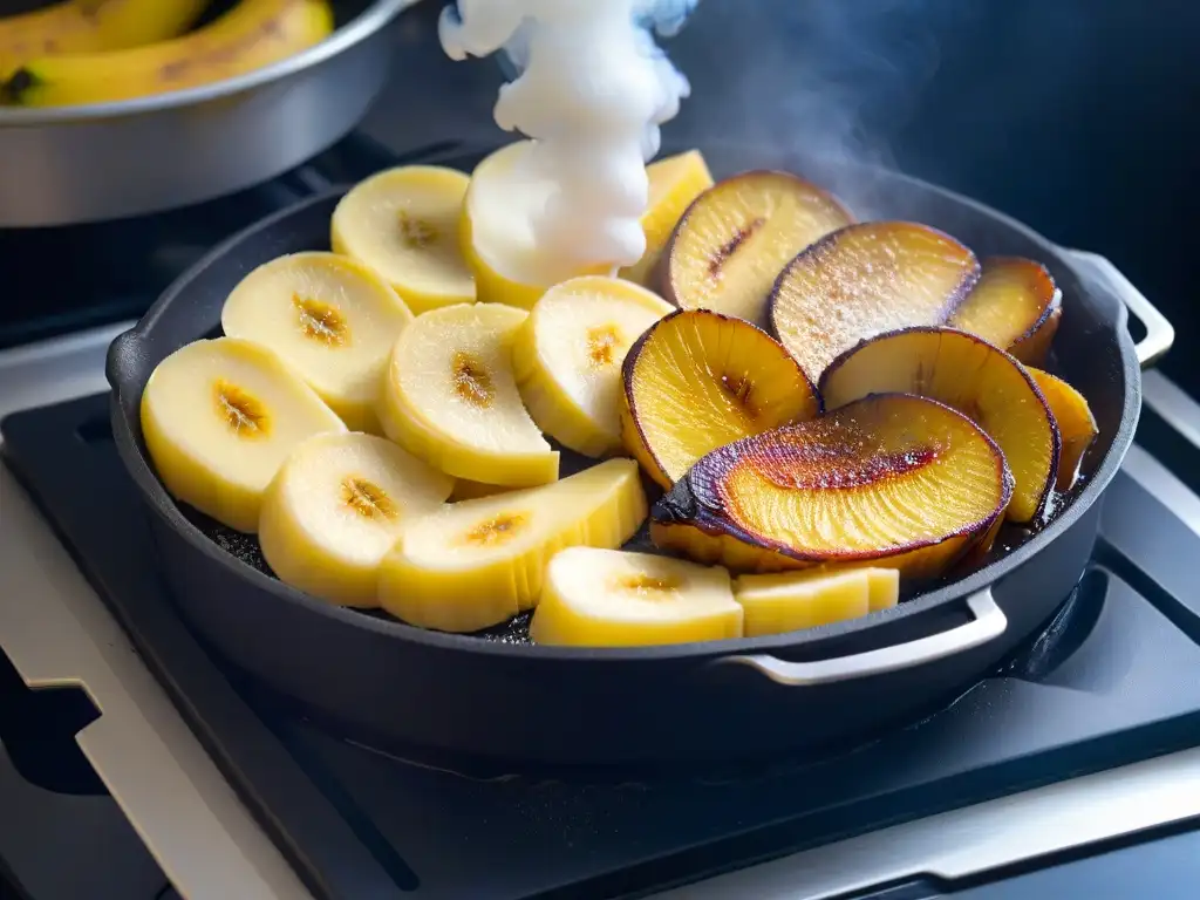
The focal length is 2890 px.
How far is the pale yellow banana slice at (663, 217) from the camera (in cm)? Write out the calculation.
Opposite edges: (696, 149), (618, 276)
Real span ≈ 4.3 cm
Apparent span = √((696 - 618)² + (276 - 149)²) = 149 px
Distance = focal length × real span / apparent span = 2890 × 4.3 / 149 = 83.4 cm
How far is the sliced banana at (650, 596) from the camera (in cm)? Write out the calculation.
Opposite edges: (536, 607), (742, 608)
Real span ≈ 5.0 cm
Apparent span = √((742 - 536)² + (608 - 607)²) = 206 px
Distance = focal length × real span / apparent span = 2890 × 5.0 / 206 = 70.1 cm
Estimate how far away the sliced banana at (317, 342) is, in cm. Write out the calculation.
Opposite edges: (222, 308), (380, 426)
Real span ≈ 5.4 cm
Apparent span = √((380 - 222)² + (426 - 308)²) = 197 px
Distance = focal length × real span / apparent span = 2890 × 5.4 / 197 = 79.2 cm
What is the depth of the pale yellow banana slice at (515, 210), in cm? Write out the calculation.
Opposite edges: (476, 166), (551, 286)
Real span ≈ 4.0 cm
Apparent span = √((551 - 476)² + (286 - 166)²) = 142 px
Distance = focal length × real span / apparent span = 2890 × 4.0 / 142 = 81.4 cm
